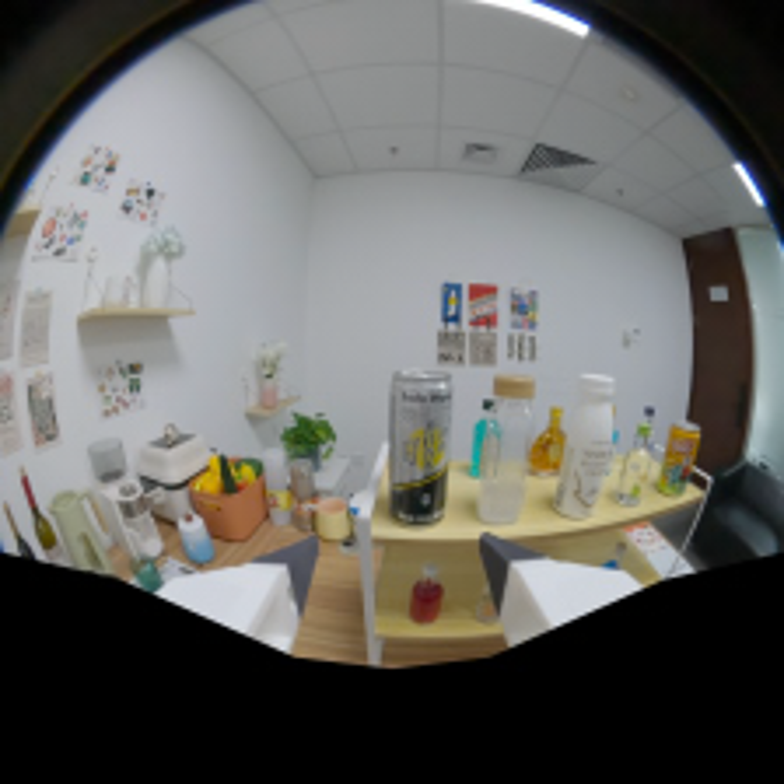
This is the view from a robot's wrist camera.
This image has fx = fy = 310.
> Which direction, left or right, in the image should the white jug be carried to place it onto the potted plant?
Left.
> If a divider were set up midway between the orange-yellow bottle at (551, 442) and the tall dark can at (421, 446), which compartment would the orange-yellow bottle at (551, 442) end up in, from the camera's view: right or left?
Right.
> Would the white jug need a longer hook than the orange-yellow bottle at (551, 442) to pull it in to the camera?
No.
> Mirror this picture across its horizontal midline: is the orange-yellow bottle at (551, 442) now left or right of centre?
Right.
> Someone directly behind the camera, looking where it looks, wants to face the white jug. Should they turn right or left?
Right.
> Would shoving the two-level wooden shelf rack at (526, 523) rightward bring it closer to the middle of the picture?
No.
